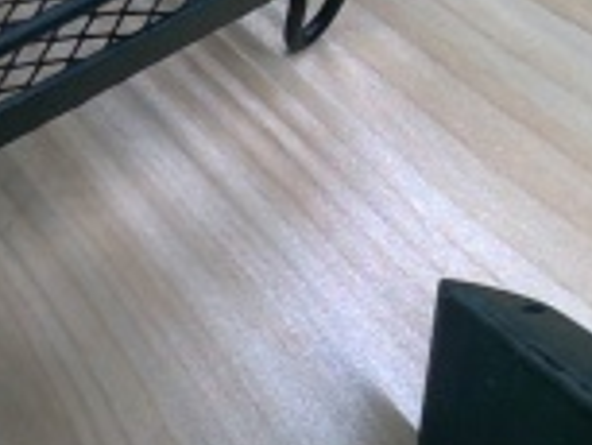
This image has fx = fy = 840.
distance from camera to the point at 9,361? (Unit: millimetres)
Maybe 105 millimeters.
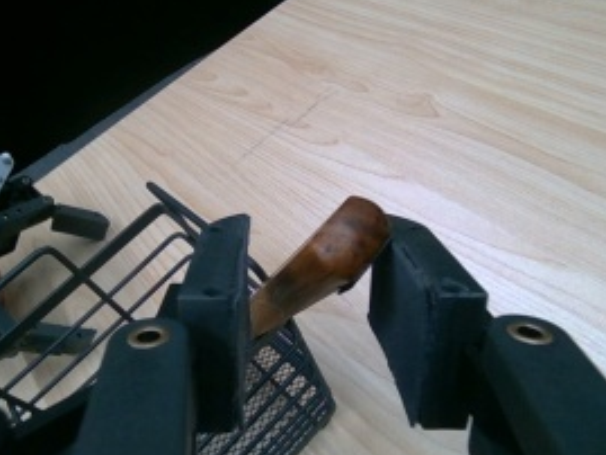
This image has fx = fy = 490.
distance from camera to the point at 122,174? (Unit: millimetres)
Maybe 417 millimeters.
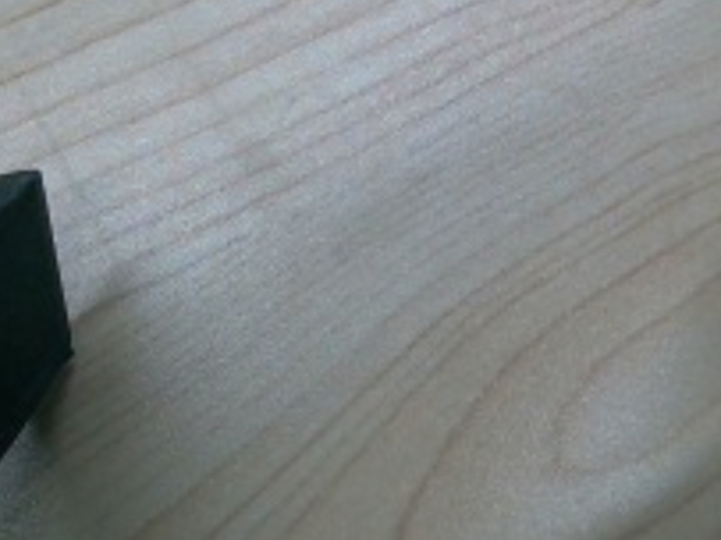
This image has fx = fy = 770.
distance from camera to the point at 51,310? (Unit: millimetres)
Maybe 81 millimeters.
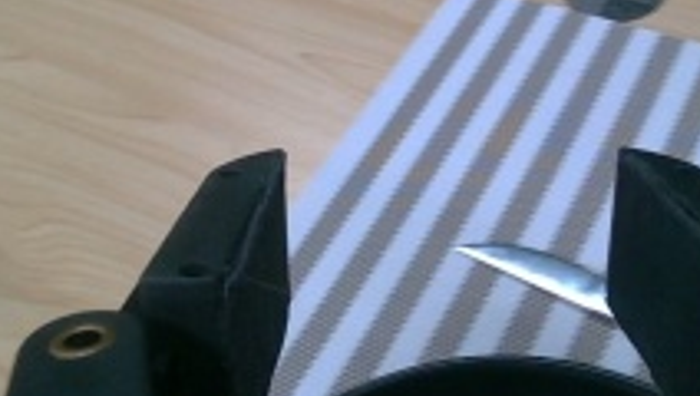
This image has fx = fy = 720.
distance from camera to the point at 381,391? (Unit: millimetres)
Maybe 227 millimeters.
